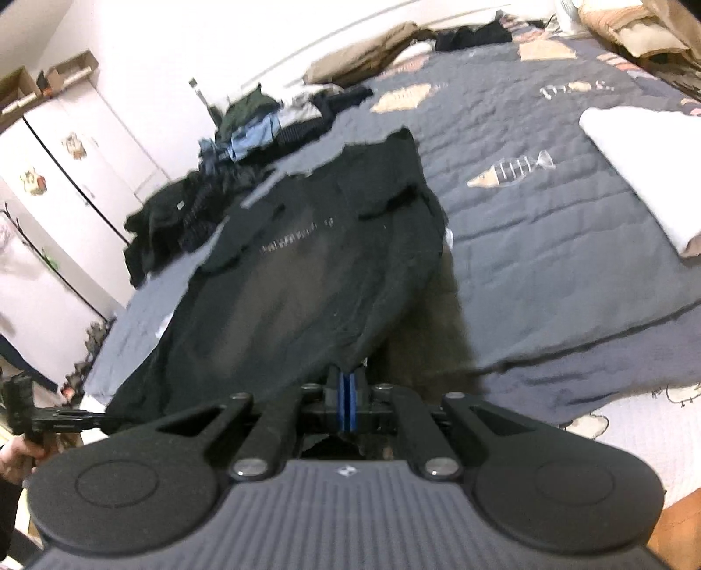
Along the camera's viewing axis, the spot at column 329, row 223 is 0.53 meters out.
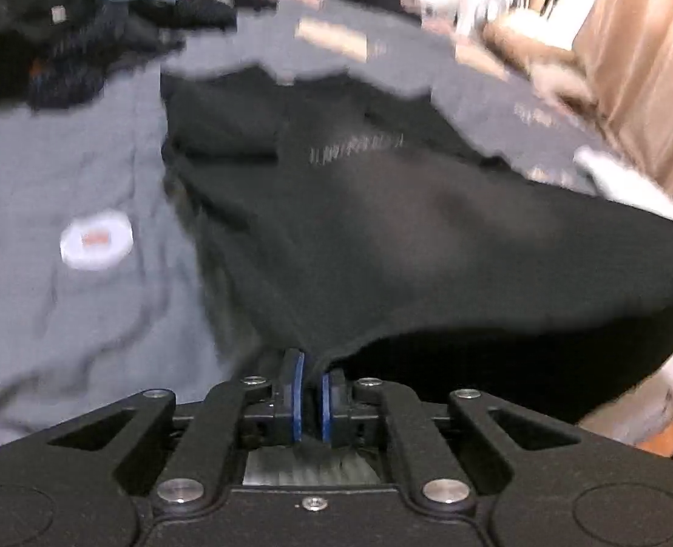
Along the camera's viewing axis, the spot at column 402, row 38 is 1.22 meters out.
